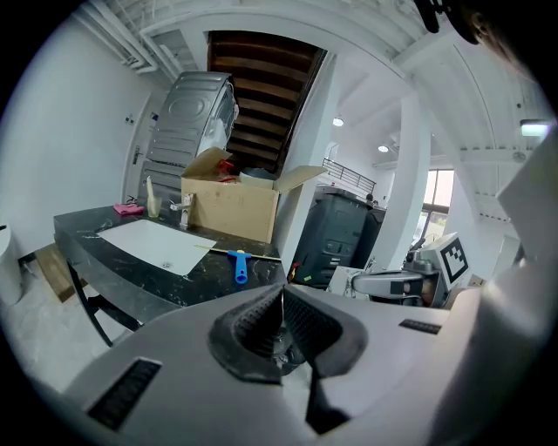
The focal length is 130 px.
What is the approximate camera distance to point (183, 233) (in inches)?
20.69

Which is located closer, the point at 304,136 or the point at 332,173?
the point at 304,136

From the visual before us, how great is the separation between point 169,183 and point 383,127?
278.71 inches

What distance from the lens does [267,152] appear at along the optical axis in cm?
224.7

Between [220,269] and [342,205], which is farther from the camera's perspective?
[342,205]

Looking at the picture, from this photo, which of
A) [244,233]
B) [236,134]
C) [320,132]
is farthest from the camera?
[236,134]

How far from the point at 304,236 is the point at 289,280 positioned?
0.43 metres

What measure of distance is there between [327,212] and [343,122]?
248.76 inches

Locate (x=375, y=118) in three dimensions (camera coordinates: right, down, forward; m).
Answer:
(3.832, -4.067, 3.697)

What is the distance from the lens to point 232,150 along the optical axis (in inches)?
86.98

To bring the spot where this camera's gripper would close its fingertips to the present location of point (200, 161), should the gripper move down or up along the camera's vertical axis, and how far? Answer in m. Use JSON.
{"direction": "up", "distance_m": 0.383}

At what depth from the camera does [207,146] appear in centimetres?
84.5

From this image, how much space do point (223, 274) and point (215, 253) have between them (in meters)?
0.13

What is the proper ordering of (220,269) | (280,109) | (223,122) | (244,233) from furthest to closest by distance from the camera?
1. (280,109)
2. (223,122)
3. (244,233)
4. (220,269)

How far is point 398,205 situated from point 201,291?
1.40 meters

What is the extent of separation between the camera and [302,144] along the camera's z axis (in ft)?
4.05

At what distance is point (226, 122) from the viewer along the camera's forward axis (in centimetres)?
102.2

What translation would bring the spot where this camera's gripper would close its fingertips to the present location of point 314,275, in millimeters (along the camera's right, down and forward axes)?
(313, 440, 993)

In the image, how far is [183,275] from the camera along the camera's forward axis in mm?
283

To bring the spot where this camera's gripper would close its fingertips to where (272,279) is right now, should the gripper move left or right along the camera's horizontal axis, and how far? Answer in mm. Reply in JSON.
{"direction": "left", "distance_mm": 27}

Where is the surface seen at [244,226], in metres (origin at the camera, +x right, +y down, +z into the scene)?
(-0.174, 0.028, 0.666)

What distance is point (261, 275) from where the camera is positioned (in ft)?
1.33

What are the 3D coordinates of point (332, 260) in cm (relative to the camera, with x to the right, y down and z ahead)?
(48.5, 36.2, 110.2)

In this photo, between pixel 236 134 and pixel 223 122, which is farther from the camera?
pixel 236 134

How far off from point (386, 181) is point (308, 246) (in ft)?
26.45

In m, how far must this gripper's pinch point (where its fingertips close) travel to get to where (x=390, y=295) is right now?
0.16

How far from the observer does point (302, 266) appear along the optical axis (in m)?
1.12
